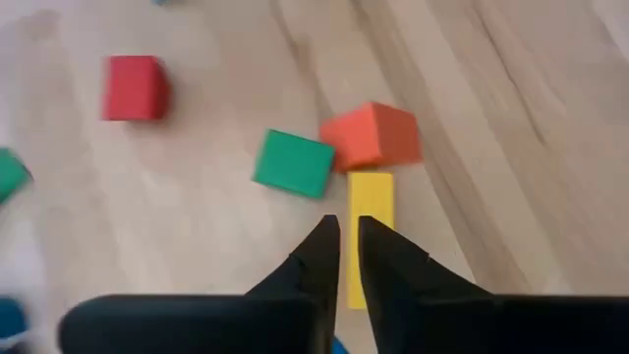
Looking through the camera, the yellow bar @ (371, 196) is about 6.7 in away.
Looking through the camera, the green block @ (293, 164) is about 6.6 in away.
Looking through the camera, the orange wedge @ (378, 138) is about 6.4 in away.
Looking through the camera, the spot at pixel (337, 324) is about 6.9 in away.
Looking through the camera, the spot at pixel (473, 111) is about 7.5 in away.
